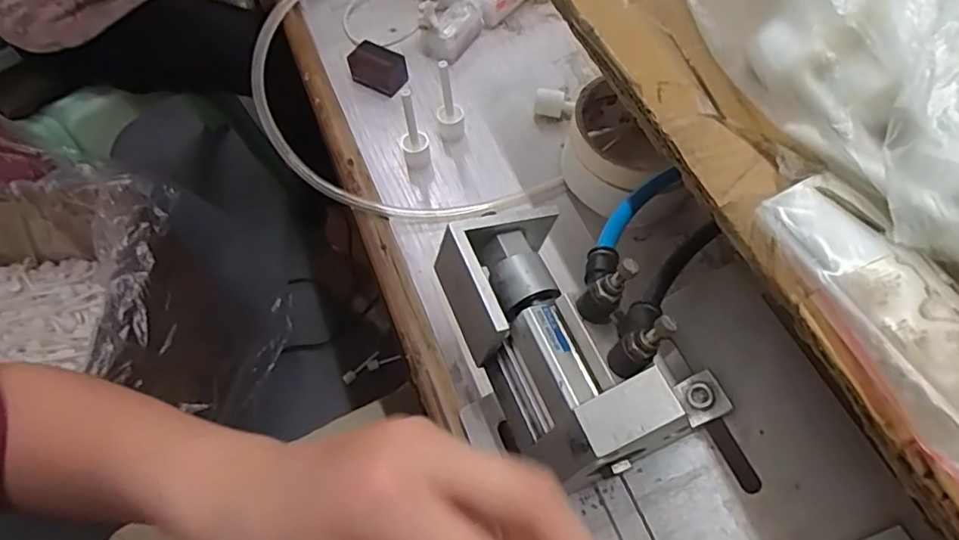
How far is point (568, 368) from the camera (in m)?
0.23
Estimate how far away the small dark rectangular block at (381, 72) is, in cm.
44.8
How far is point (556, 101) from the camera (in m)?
0.41
